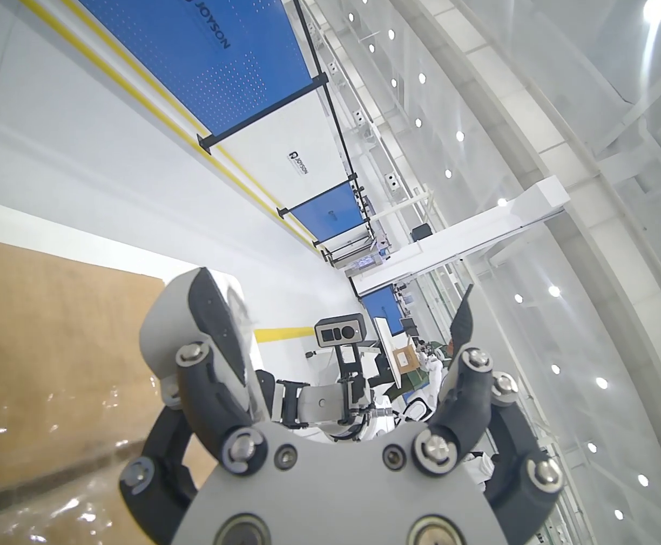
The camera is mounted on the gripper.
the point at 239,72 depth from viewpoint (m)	1.79
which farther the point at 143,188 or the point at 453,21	point at 453,21
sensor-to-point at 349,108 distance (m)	5.59
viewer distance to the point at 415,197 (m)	5.74
